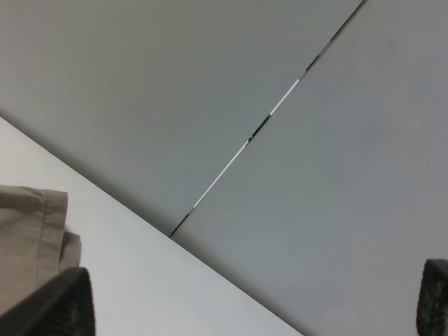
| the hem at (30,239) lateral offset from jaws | Left by 22.1 centimetres |
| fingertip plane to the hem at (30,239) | 32.0 centimetres |
